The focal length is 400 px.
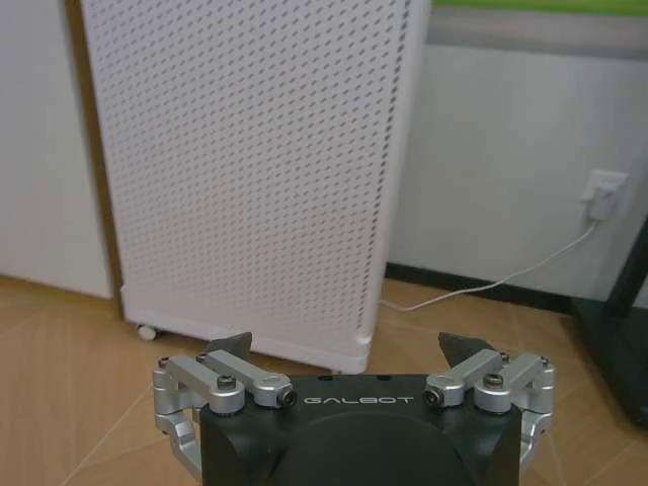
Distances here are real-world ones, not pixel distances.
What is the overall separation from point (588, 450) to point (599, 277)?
0.537 metres

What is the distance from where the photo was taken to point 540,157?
40.47 inches

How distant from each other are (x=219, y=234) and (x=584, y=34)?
93.5 cm

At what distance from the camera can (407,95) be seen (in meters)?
0.585

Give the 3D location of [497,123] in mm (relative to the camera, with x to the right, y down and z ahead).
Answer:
(450, -325, 1020)

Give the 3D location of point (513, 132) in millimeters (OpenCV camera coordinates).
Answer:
(492, -302, 1020)

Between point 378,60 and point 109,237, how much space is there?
672mm

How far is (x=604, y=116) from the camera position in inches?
37.61

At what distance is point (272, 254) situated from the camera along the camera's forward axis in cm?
73.5

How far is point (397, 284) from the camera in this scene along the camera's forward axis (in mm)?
1255

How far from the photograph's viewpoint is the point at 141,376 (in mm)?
830

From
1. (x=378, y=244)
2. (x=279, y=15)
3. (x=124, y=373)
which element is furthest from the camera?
(x=124, y=373)

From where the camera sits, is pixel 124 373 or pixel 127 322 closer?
pixel 124 373

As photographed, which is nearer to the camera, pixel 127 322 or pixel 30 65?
pixel 30 65

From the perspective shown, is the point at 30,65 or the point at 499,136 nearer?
the point at 30,65

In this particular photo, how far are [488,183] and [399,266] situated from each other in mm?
363

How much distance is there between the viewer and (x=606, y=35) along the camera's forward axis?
0.892 meters

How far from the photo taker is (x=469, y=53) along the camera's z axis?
972mm

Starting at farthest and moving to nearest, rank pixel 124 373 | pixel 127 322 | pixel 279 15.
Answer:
pixel 127 322 > pixel 124 373 > pixel 279 15

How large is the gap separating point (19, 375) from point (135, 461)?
0.348 metres

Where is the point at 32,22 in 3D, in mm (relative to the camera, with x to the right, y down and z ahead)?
(-505, -392, 685)

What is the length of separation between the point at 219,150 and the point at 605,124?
0.926m

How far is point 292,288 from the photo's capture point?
2.485 feet
